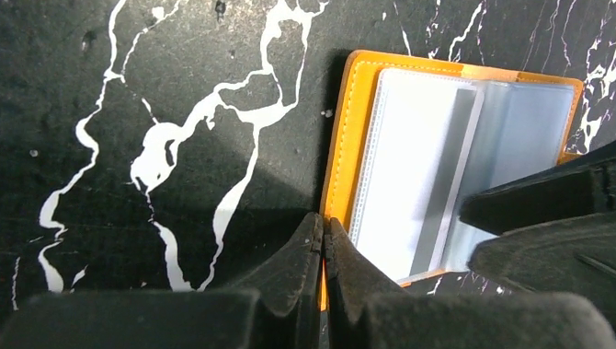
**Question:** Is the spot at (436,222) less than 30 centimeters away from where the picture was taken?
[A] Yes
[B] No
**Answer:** A

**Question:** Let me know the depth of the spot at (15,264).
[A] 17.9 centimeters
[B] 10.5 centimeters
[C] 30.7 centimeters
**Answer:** B

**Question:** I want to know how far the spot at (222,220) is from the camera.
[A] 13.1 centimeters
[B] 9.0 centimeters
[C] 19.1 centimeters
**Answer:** A

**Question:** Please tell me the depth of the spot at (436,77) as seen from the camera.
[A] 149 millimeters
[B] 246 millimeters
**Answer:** A

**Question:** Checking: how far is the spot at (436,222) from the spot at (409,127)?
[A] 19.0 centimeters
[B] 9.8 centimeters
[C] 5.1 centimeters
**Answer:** C

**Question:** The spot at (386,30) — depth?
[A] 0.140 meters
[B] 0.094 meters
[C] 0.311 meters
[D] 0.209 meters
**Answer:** A

